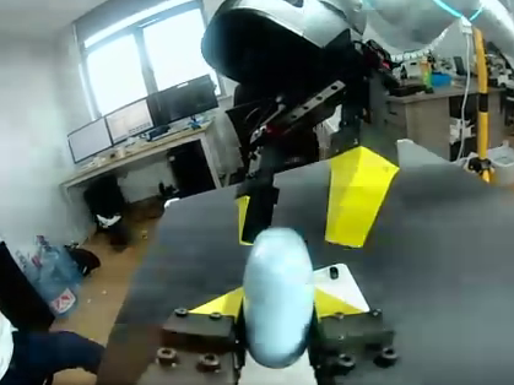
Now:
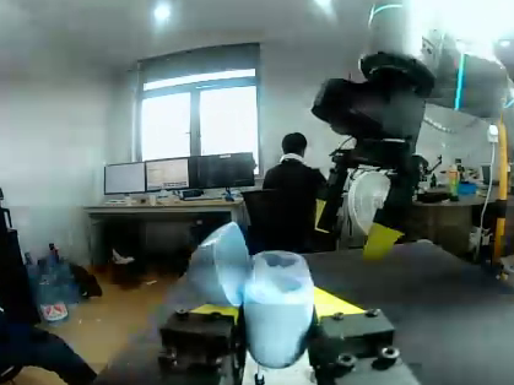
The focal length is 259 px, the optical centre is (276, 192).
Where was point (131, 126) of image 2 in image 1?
[82, 87]
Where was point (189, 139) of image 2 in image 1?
[143, 78]
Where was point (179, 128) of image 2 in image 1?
[130, 70]
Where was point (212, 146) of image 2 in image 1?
[167, 79]
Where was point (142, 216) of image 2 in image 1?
[116, 170]
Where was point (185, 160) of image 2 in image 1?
[144, 100]
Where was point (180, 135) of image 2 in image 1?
[133, 76]
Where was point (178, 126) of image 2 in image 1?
[128, 69]
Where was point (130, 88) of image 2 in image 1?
[71, 51]
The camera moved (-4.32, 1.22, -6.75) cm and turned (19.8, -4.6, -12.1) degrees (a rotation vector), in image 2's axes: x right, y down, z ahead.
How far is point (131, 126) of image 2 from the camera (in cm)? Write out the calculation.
In image 1: (82, 87)
Lens distortion: too large to triangulate
Depth by eye ≈ 292.7 cm
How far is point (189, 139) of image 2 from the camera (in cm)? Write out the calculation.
In image 1: (143, 78)
Lens distortion: too large to triangulate
Depth by eye ≈ 297.9 cm
